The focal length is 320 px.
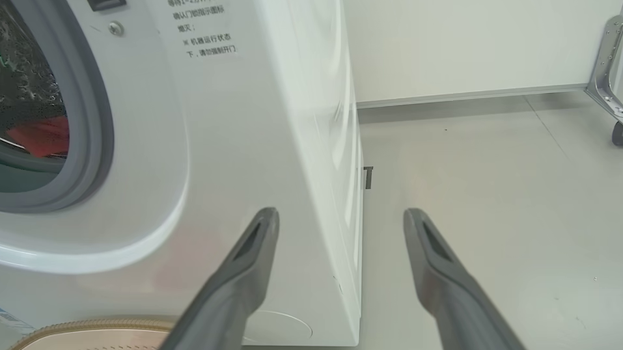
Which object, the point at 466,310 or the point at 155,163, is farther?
the point at 155,163

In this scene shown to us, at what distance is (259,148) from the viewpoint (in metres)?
0.212

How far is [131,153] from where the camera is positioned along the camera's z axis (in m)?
0.254

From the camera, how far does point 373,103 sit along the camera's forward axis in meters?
0.857

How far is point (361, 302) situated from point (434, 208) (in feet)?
0.819

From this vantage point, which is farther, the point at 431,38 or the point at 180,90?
the point at 431,38

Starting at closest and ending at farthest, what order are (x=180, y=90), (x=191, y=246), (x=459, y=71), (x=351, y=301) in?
1. (x=180, y=90)
2. (x=191, y=246)
3. (x=351, y=301)
4. (x=459, y=71)

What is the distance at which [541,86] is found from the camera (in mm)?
754

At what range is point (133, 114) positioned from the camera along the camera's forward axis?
0.752ft

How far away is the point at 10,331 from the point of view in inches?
22.55

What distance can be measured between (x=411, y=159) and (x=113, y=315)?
63.6cm

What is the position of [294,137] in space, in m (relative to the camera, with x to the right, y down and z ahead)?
(-0.011, -0.024, 0.205)

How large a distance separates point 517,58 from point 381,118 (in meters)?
0.355

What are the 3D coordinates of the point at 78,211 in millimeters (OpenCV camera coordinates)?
(-224, 36, 312)

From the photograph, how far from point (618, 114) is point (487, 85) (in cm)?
27.8

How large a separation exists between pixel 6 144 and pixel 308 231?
1.204ft

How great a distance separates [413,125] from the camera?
85.7 cm

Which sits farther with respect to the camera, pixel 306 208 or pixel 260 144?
pixel 306 208

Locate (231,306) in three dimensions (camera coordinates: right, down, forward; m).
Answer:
(-0.017, 0.028, 0.068)

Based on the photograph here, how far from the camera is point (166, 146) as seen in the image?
0.242 m

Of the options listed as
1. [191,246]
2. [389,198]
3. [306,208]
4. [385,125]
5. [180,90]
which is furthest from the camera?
[385,125]

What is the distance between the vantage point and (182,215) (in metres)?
0.266

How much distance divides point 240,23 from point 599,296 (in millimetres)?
571
